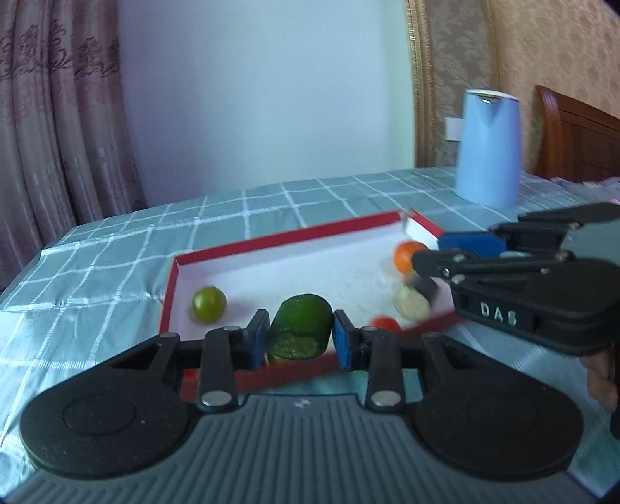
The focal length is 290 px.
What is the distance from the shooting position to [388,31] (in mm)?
857

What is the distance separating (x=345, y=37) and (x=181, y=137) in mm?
791

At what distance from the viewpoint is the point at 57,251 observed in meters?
0.443

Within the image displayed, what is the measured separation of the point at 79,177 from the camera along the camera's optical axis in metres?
0.772

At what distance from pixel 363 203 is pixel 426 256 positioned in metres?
0.355

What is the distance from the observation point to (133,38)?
86.6 centimetres

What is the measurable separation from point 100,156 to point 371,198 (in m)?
1.091

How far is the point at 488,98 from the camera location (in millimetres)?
400

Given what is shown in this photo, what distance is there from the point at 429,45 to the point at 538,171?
2.406 feet

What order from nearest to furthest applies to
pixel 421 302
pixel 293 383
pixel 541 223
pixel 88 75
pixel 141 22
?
pixel 541 223
pixel 293 383
pixel 421 302
pixel 88 75
pixel 141 22

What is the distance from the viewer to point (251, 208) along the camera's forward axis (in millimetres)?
537

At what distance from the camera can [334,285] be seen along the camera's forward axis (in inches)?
12.05

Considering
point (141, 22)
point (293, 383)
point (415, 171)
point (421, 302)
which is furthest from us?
point (141, 22)

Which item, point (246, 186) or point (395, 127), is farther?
point (246, 186)

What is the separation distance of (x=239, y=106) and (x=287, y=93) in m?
0.201

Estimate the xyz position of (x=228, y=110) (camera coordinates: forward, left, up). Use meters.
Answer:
(1.052, 0.297, 0.547)

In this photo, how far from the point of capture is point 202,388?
0.064m

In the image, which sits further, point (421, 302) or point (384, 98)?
point (384, 98)

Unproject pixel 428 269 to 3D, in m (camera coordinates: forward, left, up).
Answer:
(0.165, -0.077, -0.015)

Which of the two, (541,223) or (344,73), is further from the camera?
(344,73)

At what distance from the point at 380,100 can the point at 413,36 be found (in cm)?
30.3

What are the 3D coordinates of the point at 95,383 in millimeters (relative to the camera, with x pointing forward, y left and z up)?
(55, 54, -36)

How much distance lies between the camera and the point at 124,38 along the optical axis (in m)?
0.861
